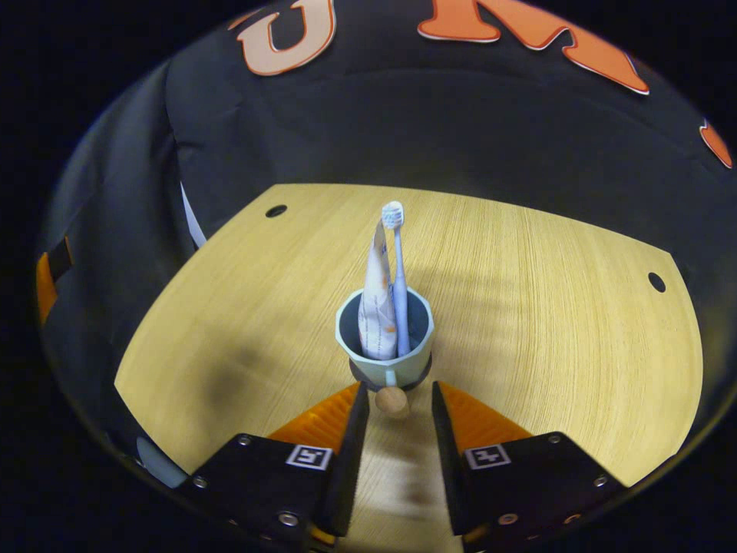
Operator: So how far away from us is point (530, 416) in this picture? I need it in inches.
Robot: I'd estimate 7.1 in.
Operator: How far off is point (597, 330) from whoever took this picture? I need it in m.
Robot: 0.226 m from the camera.
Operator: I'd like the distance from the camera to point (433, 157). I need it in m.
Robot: I'd estimate 0.378 m.
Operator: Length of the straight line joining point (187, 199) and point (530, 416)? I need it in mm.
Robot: Estimated: 878 mm.
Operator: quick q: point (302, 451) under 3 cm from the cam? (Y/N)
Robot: N.
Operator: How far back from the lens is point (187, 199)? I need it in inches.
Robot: Maybe 21.5 in.
